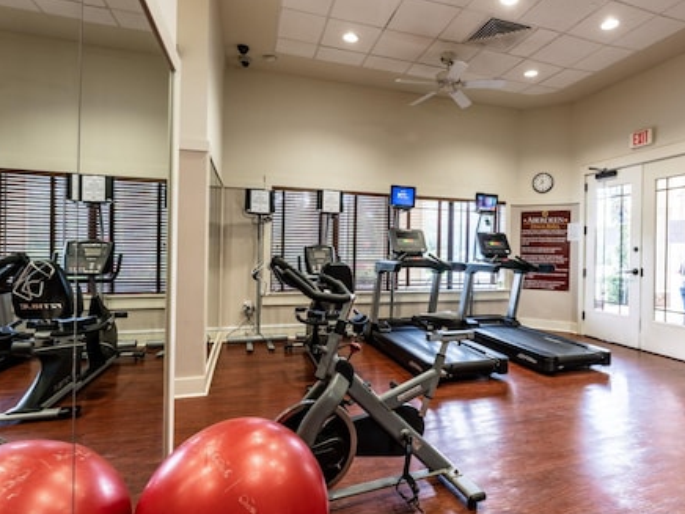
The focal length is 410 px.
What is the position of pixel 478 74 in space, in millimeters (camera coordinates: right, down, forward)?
(1951, -2582, 5630)

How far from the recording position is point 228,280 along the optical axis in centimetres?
596

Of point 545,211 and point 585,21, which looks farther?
point 545,211

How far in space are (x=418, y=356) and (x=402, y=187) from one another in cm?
293

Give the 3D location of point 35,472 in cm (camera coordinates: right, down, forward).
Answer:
(-82, 59, 124)

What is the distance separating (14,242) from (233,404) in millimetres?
2346

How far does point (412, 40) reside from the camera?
189 inches

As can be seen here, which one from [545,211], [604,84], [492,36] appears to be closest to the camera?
[492,36]

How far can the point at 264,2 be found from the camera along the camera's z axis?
14.1ft

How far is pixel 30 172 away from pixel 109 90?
2.05 ft

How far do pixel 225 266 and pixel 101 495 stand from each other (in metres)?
4.73

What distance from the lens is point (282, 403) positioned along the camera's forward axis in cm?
345

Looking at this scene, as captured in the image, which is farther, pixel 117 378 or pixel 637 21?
pixel 637 21

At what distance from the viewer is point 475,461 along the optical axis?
2463 millimetres

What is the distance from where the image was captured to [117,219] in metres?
2.28

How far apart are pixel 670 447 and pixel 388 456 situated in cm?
195

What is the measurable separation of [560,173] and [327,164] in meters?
3.91

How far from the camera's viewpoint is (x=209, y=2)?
148 inches

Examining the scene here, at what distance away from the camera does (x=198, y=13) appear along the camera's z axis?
12.0 feet

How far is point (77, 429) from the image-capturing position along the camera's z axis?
2152 millimetres

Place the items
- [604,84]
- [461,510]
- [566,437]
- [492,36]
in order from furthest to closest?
1. [604,84]
2. [492,36]
3. [566,437]
4. [461,510]

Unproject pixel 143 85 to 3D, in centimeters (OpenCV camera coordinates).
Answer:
(-97, -85, 217)
